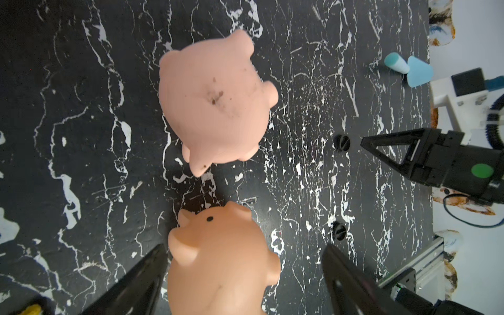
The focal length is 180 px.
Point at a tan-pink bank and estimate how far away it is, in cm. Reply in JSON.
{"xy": [216, 100], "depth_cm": 14.1}
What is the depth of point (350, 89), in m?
0.356
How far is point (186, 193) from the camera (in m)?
0.227
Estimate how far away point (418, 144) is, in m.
0.227
